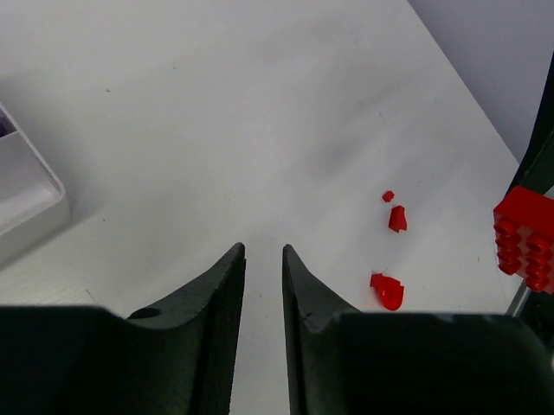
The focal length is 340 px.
(1) The white three-compartment tray at 33,199 is fixed in place; which horizontal direction should the red brick-shaped lego at 524,216 be shifted to reach it?
A: left
B: right
Solution: A
(2) Hey, if I nudge the gripper 0.2m forward, are the fingertips going to end up past the white three-compartment tray at 33,199?
A: No
B: Yes
Solution: B
